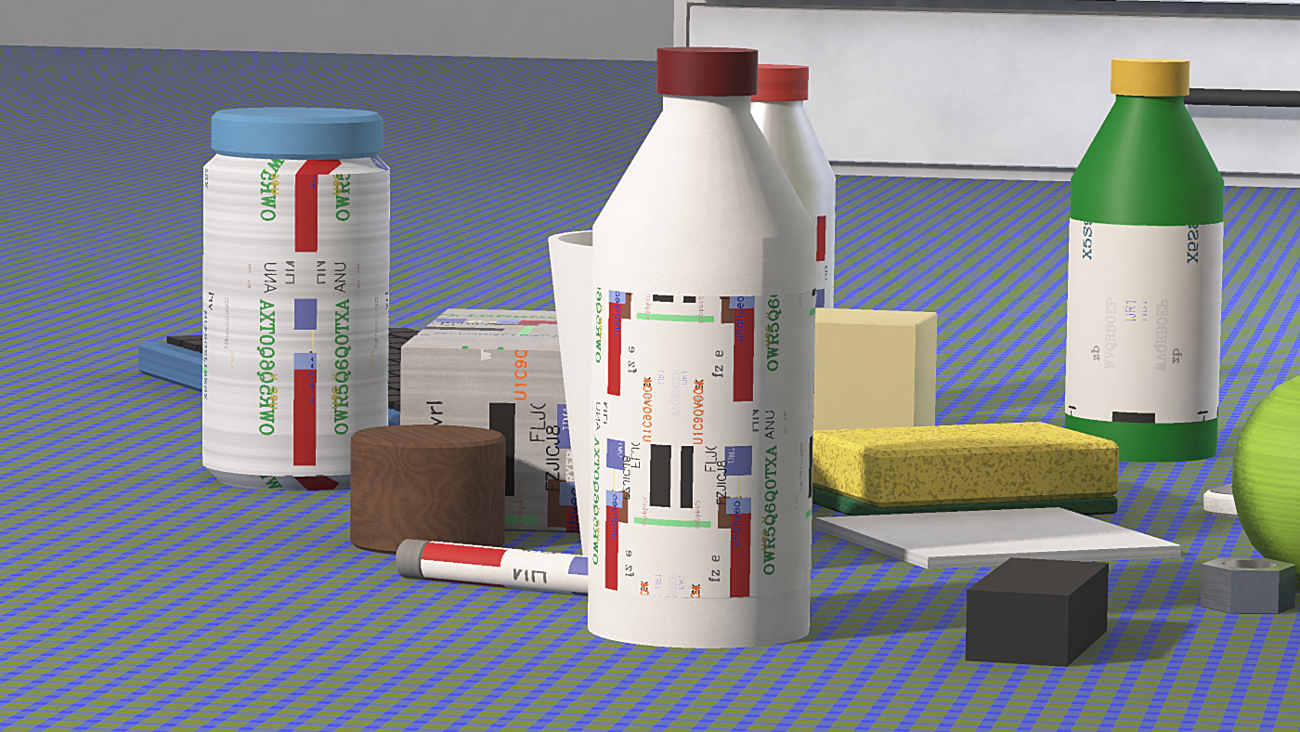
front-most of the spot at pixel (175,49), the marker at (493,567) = the marker at (493,567)
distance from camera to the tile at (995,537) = 165 cm
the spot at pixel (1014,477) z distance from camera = 172 cm
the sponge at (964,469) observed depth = 171 cm
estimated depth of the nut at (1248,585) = 152 cm
